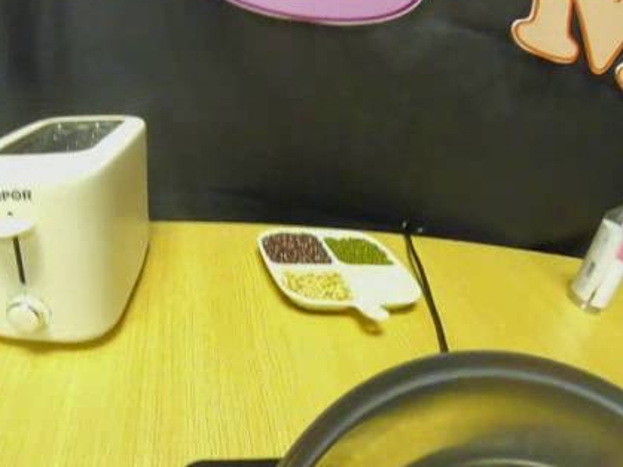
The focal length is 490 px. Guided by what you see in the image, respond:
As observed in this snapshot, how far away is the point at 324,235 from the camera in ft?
1.913

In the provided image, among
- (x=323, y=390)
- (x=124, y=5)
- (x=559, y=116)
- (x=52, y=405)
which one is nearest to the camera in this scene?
(x=52, y=405)

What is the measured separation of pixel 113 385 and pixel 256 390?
0.364 ft

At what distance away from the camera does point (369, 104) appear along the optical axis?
1.900ft

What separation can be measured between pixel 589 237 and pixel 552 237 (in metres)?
0.088

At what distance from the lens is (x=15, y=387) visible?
0.294 metres

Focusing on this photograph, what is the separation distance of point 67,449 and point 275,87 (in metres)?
0.489

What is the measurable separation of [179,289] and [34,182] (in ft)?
0.669

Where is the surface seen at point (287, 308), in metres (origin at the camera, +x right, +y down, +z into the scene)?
(-0.023, 0.081, 0.452)

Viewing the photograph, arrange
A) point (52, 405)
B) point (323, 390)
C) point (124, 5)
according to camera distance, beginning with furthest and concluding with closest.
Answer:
point (124, 5), point (323, 390), point (52, 405)

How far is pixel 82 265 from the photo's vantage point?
0.328m

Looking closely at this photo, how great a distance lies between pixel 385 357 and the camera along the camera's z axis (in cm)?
40.7

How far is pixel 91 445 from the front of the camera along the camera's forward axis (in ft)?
0.854

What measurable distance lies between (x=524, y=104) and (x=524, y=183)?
5.22 inches

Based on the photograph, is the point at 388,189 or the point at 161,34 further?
the point at 388,189

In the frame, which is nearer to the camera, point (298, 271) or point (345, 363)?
point (345, 363)

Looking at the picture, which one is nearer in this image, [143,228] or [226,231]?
[143,228]

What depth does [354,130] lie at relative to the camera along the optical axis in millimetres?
594

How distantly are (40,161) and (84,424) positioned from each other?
22.7cm

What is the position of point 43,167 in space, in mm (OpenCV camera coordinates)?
(-187, -66, 308)

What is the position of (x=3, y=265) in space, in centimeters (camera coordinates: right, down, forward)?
(-23.1, 1.6, 30.9)

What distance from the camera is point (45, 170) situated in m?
0.303

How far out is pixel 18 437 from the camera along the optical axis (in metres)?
0.250
